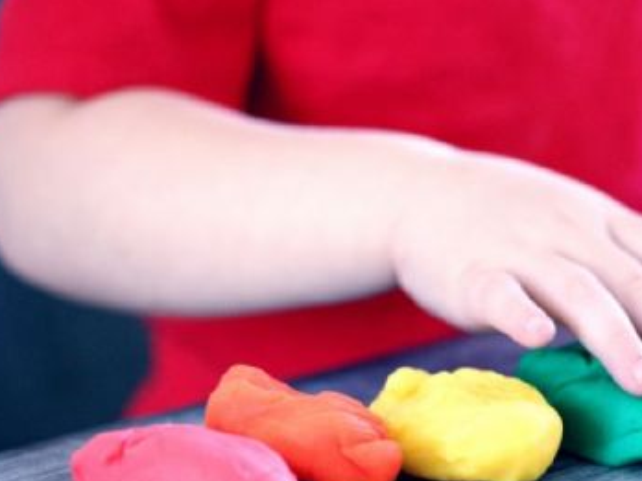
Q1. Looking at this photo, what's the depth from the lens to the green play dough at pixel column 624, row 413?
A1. 741 mm

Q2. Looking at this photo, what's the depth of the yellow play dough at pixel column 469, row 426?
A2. 723 mm

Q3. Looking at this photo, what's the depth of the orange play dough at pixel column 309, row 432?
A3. 714 mm

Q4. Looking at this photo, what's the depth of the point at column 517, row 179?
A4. 804 mm

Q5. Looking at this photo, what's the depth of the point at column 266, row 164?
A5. 840 mm

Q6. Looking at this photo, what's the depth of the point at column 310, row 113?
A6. 949 mm

